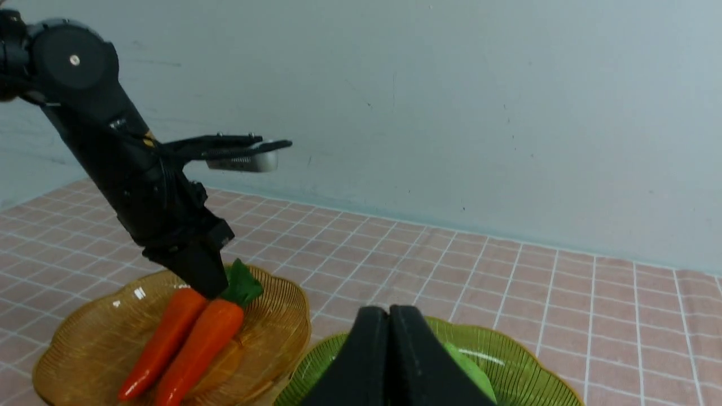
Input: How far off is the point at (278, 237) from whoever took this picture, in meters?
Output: 0.748 m.
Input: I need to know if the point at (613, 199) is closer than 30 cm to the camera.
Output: No.
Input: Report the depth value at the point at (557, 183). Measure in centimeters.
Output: 69.2 cm.
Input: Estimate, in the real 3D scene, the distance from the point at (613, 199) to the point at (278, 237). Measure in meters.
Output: 0.461 m.
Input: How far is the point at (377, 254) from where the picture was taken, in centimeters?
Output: 70.4 cm.
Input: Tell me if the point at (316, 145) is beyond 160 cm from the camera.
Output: No.
